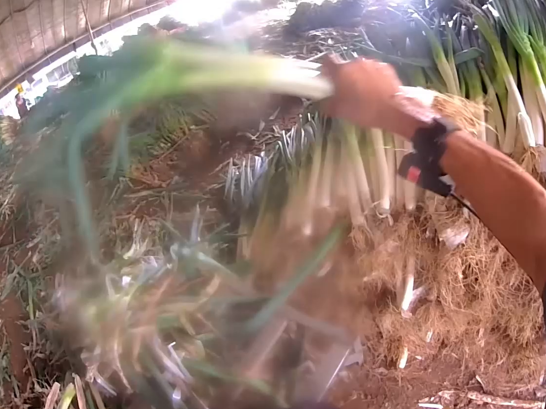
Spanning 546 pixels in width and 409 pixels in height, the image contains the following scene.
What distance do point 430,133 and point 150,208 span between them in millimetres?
1515

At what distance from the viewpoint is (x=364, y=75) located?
316 millimetres

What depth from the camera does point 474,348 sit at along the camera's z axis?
63.2 centimetres

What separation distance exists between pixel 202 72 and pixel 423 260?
0.574 m

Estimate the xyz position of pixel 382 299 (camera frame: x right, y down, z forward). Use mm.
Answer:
(265, 242, 698)

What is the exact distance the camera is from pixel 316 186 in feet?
2.841

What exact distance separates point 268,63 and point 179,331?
1.973ft

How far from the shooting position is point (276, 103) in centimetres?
189.1

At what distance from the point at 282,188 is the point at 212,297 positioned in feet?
1.713

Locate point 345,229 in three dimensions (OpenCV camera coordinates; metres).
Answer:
(0.171, 0.060, 0.712)

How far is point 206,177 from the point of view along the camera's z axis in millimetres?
1591

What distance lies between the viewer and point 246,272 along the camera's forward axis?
1012 mm

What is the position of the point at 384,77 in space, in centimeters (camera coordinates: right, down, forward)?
(12.9, -15.0, 31.8)

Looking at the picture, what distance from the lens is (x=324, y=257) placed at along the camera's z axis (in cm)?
74.9

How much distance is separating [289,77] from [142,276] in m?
0.823

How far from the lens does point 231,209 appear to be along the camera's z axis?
4.434 feet

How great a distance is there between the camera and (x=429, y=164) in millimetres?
291
